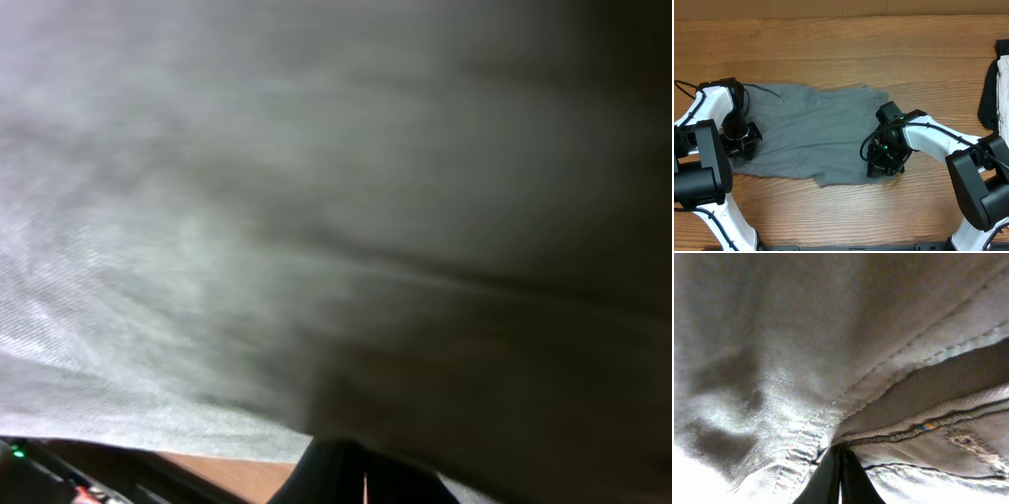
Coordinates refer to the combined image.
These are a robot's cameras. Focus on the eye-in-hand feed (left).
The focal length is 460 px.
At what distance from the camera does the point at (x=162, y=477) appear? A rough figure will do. Approximately 31 cm
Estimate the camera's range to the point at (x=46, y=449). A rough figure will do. Approximately 33 cm
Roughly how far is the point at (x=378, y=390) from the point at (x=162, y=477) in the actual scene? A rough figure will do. Approximately 27 cm
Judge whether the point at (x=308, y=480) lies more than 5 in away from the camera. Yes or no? No
